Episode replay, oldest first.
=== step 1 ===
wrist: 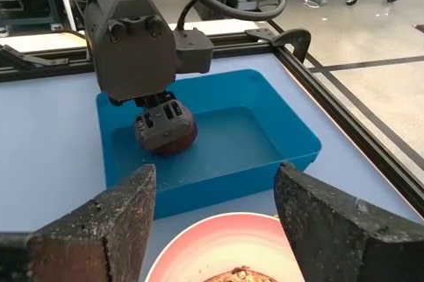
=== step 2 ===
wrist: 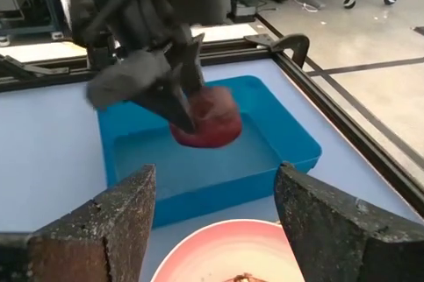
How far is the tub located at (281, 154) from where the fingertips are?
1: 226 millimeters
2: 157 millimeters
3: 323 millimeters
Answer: 3: 323 millimeters
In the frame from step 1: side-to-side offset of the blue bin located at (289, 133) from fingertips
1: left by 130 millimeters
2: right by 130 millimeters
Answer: 2: right by 130 millimeters
